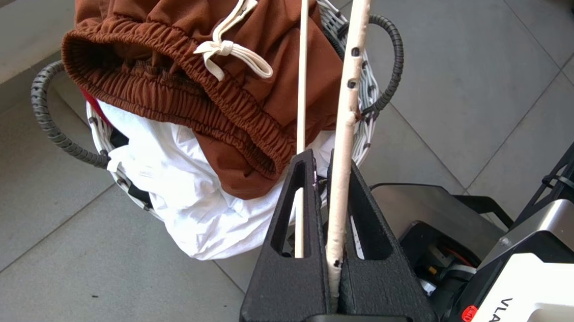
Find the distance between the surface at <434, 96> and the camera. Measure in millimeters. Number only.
947
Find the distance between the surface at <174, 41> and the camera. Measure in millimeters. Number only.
293
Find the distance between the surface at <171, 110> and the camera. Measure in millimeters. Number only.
312
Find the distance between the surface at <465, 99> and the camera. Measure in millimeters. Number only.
974
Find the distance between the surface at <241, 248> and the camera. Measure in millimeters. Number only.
388
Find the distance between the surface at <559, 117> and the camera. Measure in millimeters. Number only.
1068
